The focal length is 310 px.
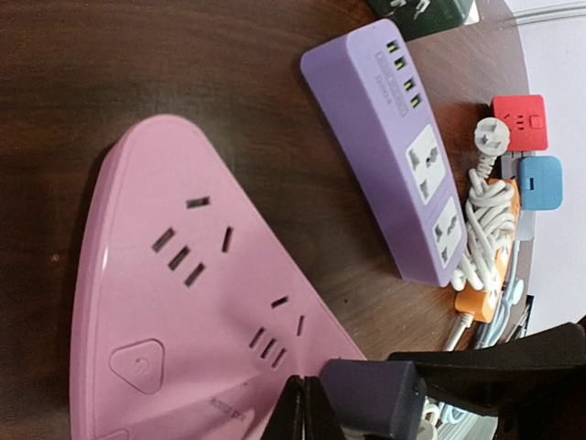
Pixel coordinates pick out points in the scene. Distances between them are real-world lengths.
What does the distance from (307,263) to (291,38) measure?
0.356ft

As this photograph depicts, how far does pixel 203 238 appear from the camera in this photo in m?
0.08

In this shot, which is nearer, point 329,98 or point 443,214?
point 329,98

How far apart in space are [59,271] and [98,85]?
0.210 feet

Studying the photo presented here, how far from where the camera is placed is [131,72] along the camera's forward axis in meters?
0.09

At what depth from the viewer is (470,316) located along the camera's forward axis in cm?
26.4

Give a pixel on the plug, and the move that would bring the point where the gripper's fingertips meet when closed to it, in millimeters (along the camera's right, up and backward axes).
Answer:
[370,399], offset (21, -2, 6)

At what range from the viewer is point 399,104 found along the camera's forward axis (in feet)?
0.44

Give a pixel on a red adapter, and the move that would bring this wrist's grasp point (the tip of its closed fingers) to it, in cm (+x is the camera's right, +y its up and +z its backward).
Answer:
[518,122], offset (22.7, 16.4, -16.1)

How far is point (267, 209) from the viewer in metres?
0.13

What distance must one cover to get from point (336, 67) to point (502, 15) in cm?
57.2

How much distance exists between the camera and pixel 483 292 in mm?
247

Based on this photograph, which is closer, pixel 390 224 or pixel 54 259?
pixel 54 259

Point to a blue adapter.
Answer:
[540, 181]

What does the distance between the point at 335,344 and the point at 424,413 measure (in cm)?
18.1

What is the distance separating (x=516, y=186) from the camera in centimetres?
29.3

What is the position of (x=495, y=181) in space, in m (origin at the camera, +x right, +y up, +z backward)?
(0.224, 0.055, -0.303)

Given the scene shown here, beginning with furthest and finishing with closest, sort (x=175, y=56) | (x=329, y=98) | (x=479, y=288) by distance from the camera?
(x=479, y=288) > (x=329, y=98) > (x=175, y=56)

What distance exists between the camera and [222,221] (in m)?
0.08

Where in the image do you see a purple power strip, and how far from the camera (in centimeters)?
[395, 147], 13.3 centimeters

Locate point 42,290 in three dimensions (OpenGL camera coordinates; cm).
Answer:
(-8.6, -2.0, -7.6)
